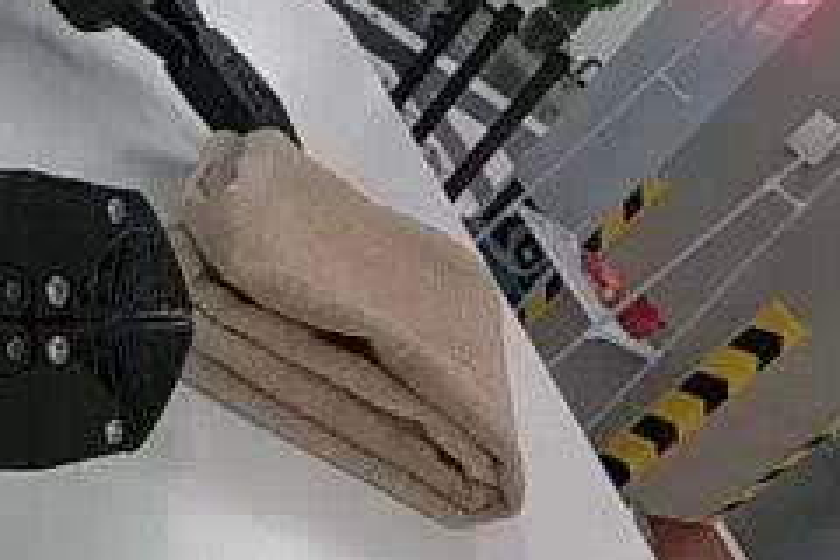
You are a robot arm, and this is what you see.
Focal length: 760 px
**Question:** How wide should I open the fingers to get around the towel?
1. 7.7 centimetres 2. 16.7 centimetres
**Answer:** 2

